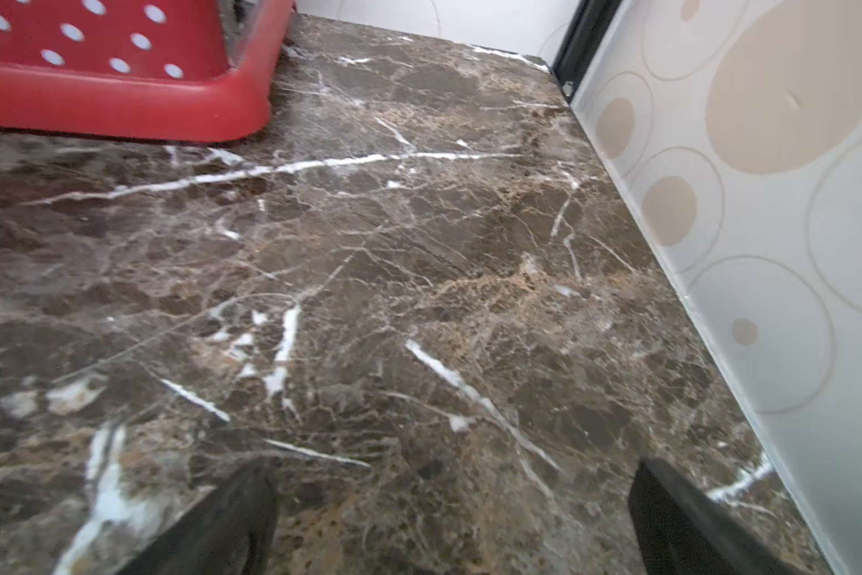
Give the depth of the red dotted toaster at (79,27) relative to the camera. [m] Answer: 0.159 meters
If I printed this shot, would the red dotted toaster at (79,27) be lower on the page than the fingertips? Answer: no
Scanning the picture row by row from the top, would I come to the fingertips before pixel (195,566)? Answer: yes
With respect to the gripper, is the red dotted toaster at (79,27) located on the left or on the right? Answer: left
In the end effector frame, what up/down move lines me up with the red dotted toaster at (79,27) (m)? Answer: 0.100 meters up
